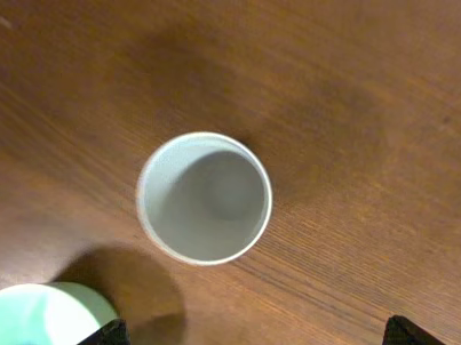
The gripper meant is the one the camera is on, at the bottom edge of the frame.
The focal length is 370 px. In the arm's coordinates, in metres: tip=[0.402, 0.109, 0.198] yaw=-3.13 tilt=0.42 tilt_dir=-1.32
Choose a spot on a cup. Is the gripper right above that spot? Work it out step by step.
Cup: at (33, 320)
Where the gripper would land: (286, 236)
Error right in the picture ≈ -0.222 m
Error up in the picture ≈ -0.081 m
Picture right, in the arm's axes = (cos(yaw), sin(yaw)) = (cos(-3.13), sin(-3.13)) = (-1.000, -0.012)
Picture up, in the arm's axes = (-sin(yaw), cos(yaw)) = (0.012, -1.000)
Move = error right × picture right + error up × picture up = -0.222 × (-1.000, -0.012) + (-0.081) × (0.012, -1.000) = (0.221, 0.084) m
New position = tip + move = (0.402, 0.109) + (0.221, 0.084) = (0.623, 0.193) m
Distance to move = √(0.221² + 0.084²) = 0.236 m
Lined up (within 0.02 m)? 0.236 ≥ 0.02, so no
